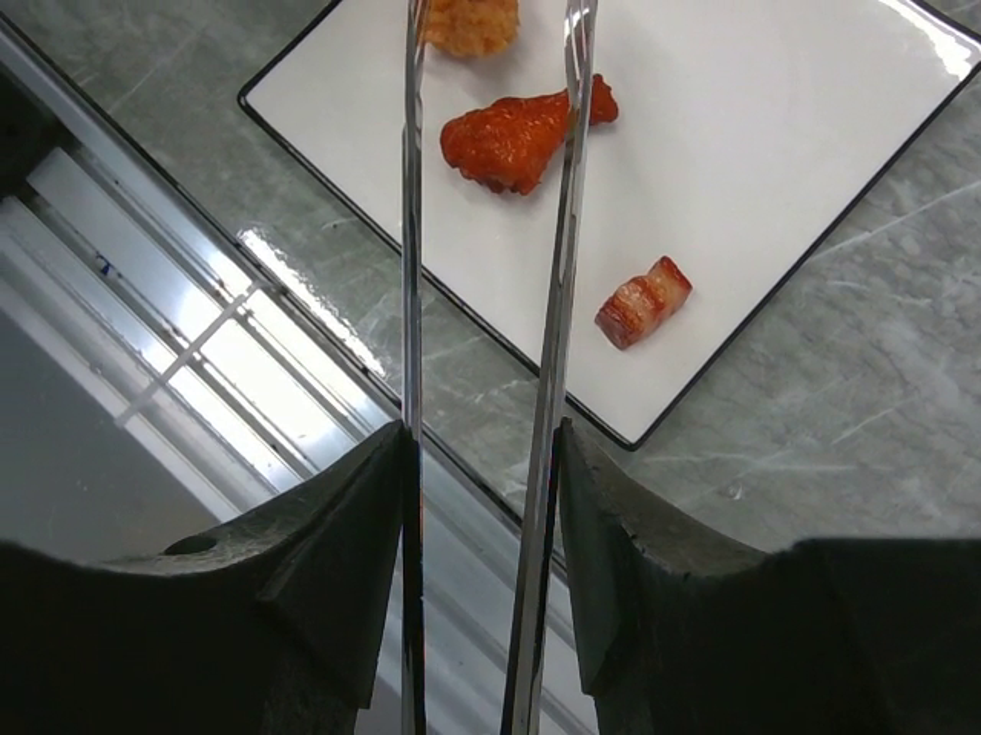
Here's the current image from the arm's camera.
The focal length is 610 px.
### Relative to where the hand is now, is the white plate at (764, 107) left or right?
Right

### From the tips of the fingers, how far forward along the approach axis is the white plate at (764, 107)? Use mm.
Approximately 161 mm

